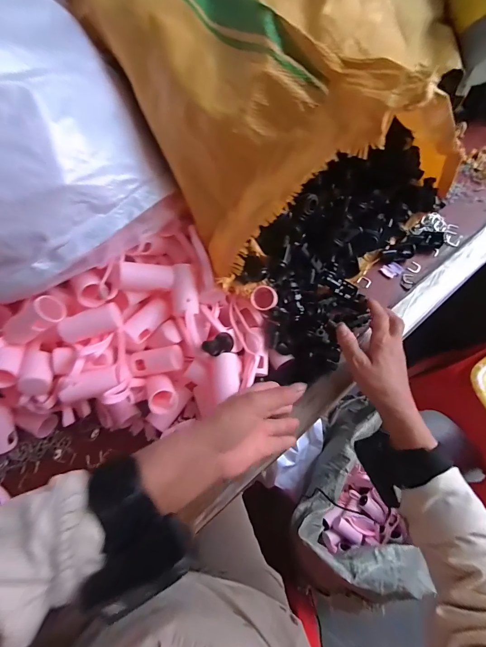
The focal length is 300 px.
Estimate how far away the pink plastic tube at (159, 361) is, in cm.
38.4
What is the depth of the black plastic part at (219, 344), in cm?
35.7
